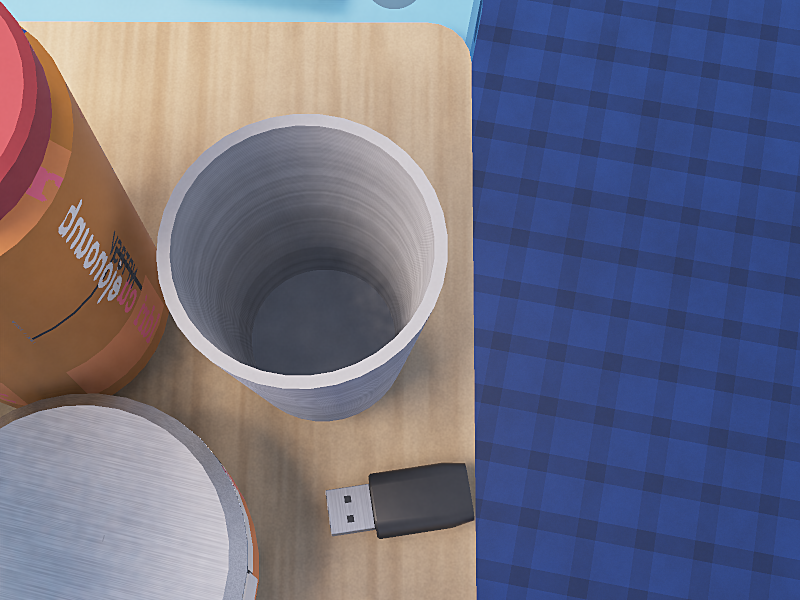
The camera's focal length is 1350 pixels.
Estimate the real-world distance between the plug at pixel (403,502) and the cup at pixel (304,261). A rough figure will do.

It comes to 7 centimeters.

is point (695,185) closer than 50 centimeters to the camera
True or false?

false

Is point (553,108) or is point (78,99) the farther one from the camera?

It's point (553,108).

The cup at pixel (304,261) and point (126,584): which of them is farther from the lens?

the cup at pixel (304,261)

